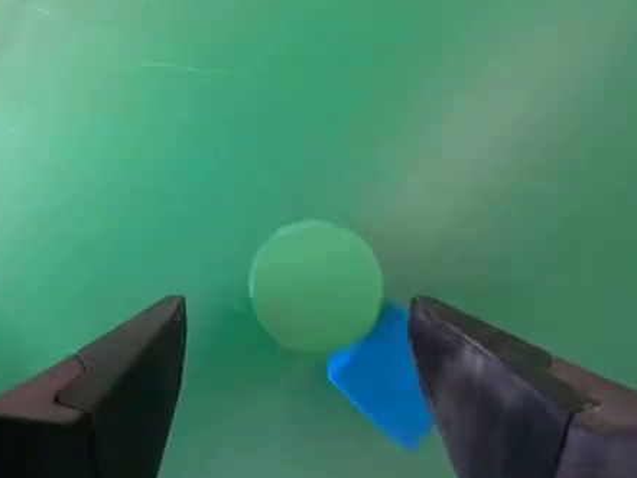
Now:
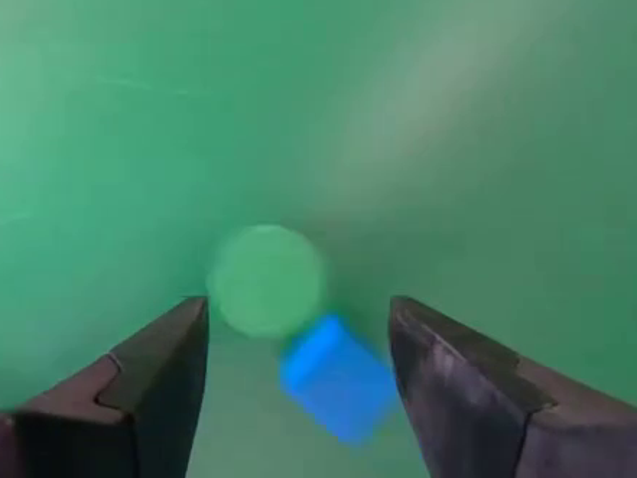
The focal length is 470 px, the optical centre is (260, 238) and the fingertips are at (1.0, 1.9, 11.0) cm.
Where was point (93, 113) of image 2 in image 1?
[133, 98]
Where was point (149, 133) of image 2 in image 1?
[190, 118]
